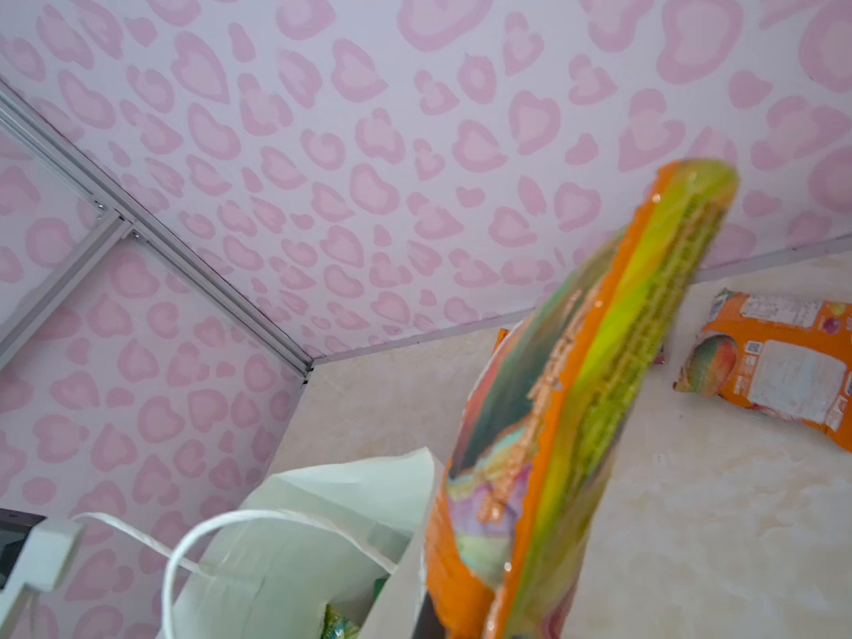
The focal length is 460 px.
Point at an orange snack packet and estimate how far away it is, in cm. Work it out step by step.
Location: (784, 354)
Edges: (765, 413), (805, 299)
Span in the image = √((805 - 765)² + (413 - 299)²) = 121 px
Physical span ≈ 11.1 cm
Depth = focal length × physical span / span in the image = 460 × 11.1 / 121 = 42.2 cm
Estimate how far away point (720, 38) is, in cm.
40.0
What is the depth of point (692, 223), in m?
0.065
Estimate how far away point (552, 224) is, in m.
0.586
